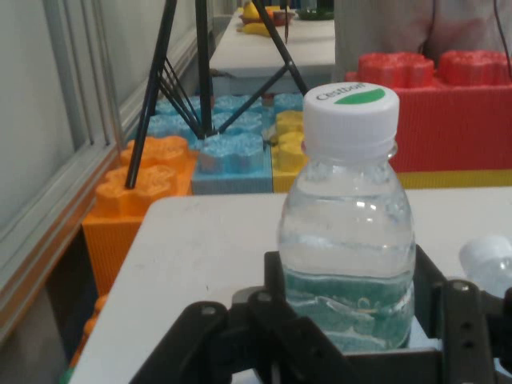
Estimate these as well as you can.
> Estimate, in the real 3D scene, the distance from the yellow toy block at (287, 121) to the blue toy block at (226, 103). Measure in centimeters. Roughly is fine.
20
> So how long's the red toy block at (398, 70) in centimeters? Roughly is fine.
12
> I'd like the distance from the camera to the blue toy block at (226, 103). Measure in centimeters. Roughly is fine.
116
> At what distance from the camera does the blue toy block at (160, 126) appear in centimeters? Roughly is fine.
102
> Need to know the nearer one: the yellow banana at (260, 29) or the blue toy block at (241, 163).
blue toy block
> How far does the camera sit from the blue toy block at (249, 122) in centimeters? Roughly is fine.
103
